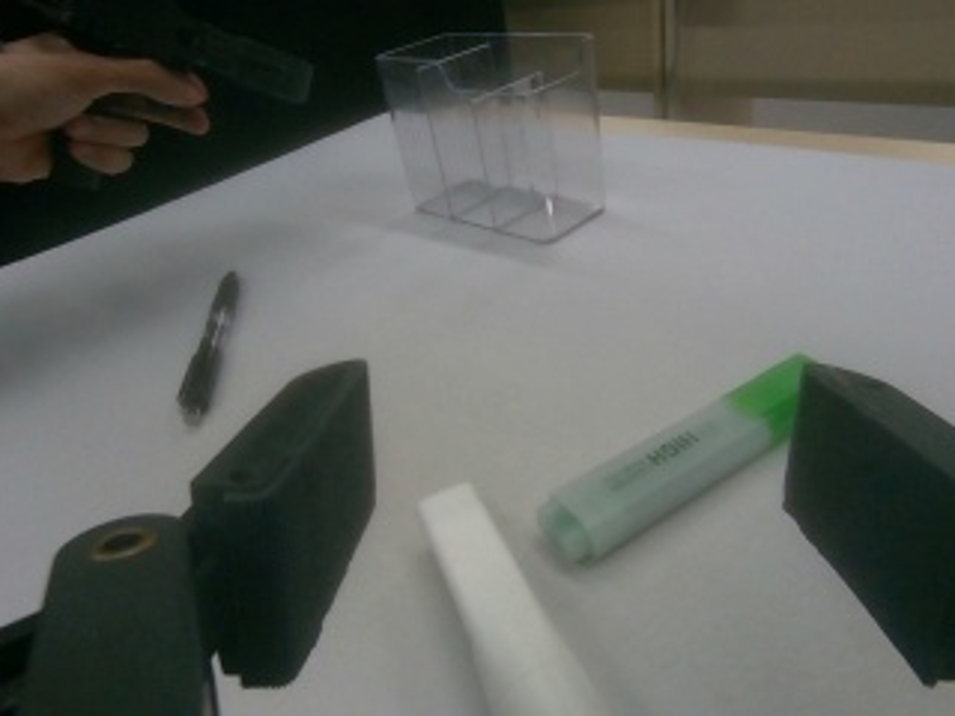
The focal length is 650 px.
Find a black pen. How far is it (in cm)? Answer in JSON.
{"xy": [204, 365], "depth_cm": 31.1}
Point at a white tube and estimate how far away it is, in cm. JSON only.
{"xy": [532, 678], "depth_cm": 14.6}
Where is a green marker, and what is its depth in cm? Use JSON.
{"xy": [604, 508], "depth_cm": 19.6}
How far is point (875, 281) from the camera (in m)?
0.300
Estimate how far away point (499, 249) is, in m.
0.383
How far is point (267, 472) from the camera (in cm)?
7.1
